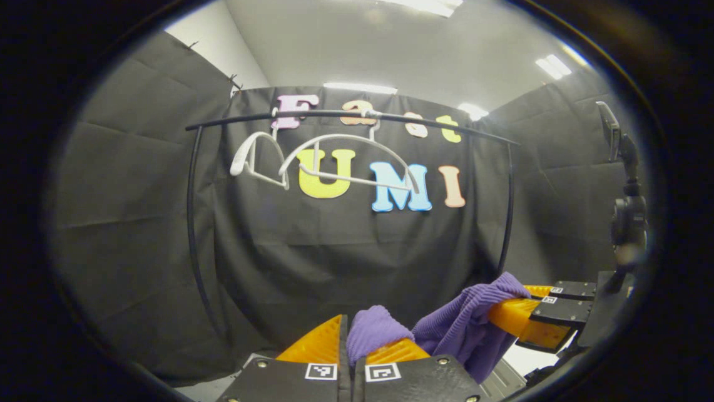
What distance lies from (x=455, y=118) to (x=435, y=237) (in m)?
0.981

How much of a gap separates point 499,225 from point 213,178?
1.811 metres

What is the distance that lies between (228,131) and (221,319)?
4.204 ft

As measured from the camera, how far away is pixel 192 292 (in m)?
0.652

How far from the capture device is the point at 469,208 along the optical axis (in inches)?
41.39

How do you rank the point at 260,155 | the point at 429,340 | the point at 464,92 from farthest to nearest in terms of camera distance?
the point at 464,92, the point at 260,155, the point at 429,340

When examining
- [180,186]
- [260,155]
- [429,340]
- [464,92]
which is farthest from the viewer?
[464,92]

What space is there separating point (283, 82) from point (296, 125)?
89.90 inches

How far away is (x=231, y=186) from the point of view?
36.83 inches

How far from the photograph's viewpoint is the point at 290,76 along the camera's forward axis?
2.349 meters

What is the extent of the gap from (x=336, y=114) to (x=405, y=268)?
2.754ft

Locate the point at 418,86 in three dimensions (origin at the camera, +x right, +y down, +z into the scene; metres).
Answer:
(0.930, -1.917, 2.405)

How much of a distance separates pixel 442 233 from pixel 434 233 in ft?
0.159

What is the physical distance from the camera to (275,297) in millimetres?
840

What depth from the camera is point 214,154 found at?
95.9 cm

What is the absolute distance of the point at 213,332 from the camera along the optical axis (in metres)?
0.675

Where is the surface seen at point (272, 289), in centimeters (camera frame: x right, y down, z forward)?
(-42.0, 50.1, 84.7)

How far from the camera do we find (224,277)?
0.839m

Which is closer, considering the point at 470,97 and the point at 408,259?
the point at 408,259

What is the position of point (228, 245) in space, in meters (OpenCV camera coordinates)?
(-0.682, 0.259, 0.879)

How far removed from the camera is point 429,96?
255.9 cm

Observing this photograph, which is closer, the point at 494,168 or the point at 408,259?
the point at 408,259

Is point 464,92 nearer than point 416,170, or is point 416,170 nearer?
point 416,170
